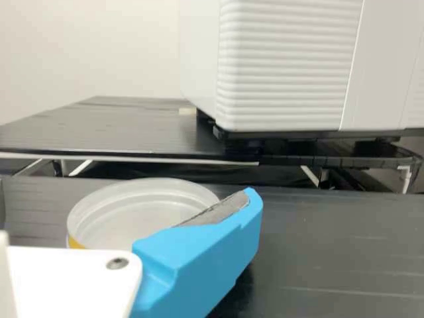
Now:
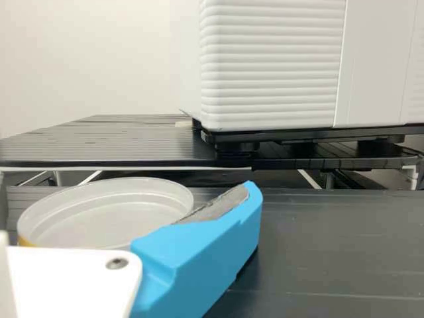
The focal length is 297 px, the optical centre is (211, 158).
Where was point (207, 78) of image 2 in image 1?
[226, 81]
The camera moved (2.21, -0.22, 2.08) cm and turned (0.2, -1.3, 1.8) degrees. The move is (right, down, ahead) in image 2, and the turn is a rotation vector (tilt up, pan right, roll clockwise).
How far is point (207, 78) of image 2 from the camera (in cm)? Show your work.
Same point in image 1: (226, 81)
Lens distortion: small
With the camera's turn undone = (226, 81) rotated by (-0.2, 1.3, -1.8) degrees = (230, 81)
Disparity in x = 230 - 207 = 23 px
Pixels from centre = 230 - 211 = 19 px
Depth = (focal length * move right - pixels from centre * move ahead) / disparity = (297 * 2.21 - 19 * 2.08) / 23 = (656.37 - 39.52) / 23 = 616.85 / 23 = 26.8 cm
